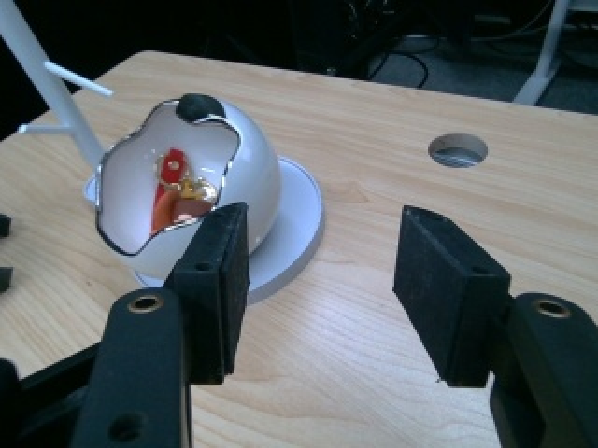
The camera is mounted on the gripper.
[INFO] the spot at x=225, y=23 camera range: 1478 mm
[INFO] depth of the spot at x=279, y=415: 237 mm
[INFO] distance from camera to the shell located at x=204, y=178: 340 mm
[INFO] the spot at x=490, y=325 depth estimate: 77 mm
